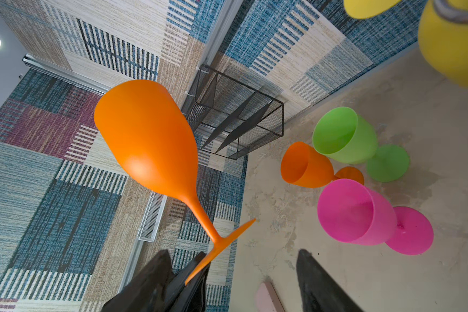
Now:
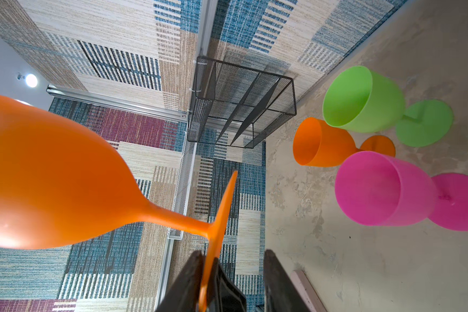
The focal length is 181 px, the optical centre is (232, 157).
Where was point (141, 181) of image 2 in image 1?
[116, 175]
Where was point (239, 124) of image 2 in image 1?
[226, 134]
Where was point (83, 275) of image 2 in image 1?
[30, 271]
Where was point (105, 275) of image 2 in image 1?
[58, 273]
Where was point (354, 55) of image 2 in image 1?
[338, 95]
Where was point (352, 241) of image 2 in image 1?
[320, 258]
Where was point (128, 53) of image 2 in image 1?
[129, 44]
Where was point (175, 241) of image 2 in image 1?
[145, 243]
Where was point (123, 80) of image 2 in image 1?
[116, 69]
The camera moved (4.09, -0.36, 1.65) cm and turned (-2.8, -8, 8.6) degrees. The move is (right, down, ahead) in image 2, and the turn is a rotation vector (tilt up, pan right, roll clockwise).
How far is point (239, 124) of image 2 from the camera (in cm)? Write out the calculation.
In image 1: (226, 134)
Lens distortion: small
Corrected for the turn = (226, 134) rotated by (2.8, 8, -8.6) degrees = (247, 124)
Disparity in x = 247 − 239 = 8 px, too small to triangulate
Estimated depth ≈ 84.8 cm
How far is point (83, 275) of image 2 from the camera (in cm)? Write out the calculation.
In image 1: (30, 271)
Lens distortion: small, but non-square pixels can throw off triangulation
Estimated depth ≈ 63.2 cm
